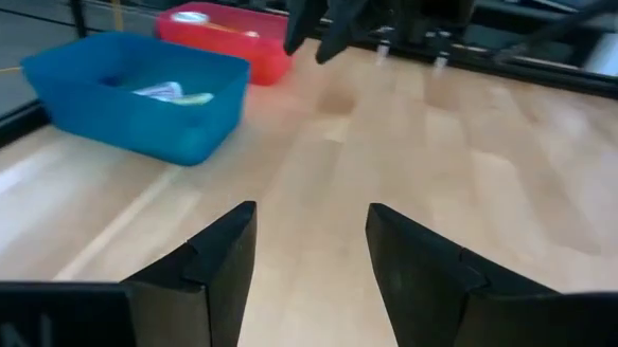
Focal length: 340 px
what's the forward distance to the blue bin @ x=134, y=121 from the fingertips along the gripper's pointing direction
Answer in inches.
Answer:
In the gripper's forward direction, the gap from the tips to the blue bin @ x=134, y=121 measures 7.7 inches.
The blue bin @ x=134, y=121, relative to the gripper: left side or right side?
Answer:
The blue bin @ x=134, y=121 lies to the gripper's left.
